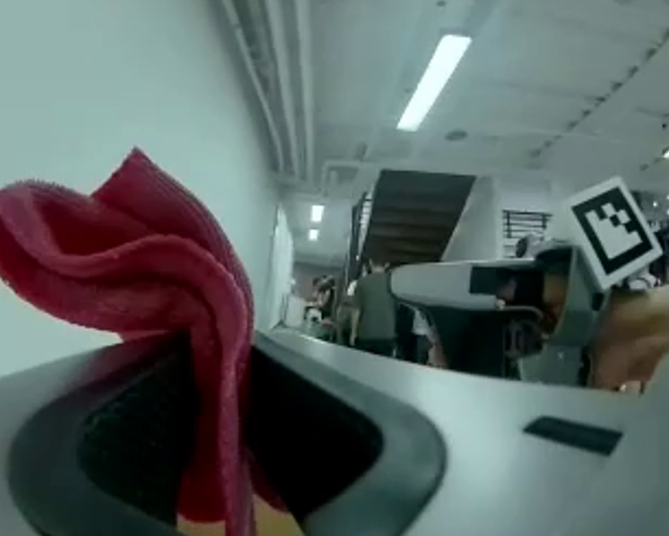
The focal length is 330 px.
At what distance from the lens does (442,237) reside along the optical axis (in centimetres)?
450.3

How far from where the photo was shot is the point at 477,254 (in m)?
3.990

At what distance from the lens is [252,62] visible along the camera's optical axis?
1.705 meters

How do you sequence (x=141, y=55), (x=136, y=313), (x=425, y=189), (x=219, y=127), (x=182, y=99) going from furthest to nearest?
1. (x=425, y=189)
2. (x=219, y=127)
3. (x=182, y=99)
4. (x=141, y=55)
5. (x=136, y=313)

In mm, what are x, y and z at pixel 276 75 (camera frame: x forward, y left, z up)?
(1889, 320, 1238)

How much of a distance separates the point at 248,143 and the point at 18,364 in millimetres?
2128

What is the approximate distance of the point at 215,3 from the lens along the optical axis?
1.232 m

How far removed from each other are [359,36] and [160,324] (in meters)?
2.397

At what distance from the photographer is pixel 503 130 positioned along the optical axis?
2963 mm

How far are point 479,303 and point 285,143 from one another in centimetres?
298.8

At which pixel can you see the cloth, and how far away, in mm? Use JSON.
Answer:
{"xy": [147, 281], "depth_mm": 86}

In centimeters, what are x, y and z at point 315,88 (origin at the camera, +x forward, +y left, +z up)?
(253.1, 8.7, 148.0)

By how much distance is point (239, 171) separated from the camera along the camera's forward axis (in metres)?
2.134

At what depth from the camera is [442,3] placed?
1613mm

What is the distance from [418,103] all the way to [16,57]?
2.349 metres

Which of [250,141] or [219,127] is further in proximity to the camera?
[250,141]

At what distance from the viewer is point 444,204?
13.379ft

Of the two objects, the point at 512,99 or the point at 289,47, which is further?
the point at 512,99
